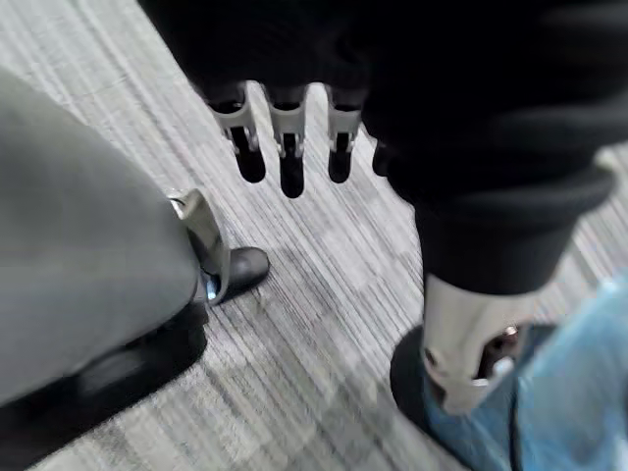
From where the camera is, is point [168, 243] the more distant one compared to point [36, 442]? Return a boolean.
true
Estimate how far point [198, 164] lies from point [36, 442] in the physical scene. No need to be exact. Write numbers in words.
eighteen inches
For this image, determine the depth of point [241, 204]. No need to be exact. Write numbers in words.
nineteen inches
How far into the scene is point [198, 164], counting from the camera? No need to be exact. Write numbers in words.
nineteen inches
Pick the farther one: point [28, 24] or point [22, 343].
point [28, 24]
